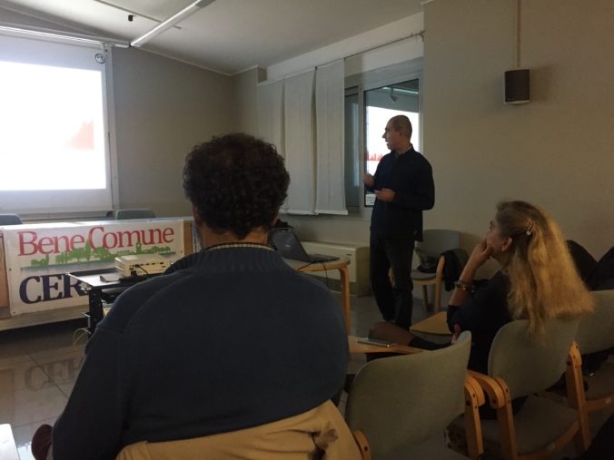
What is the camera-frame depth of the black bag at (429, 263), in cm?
414.8
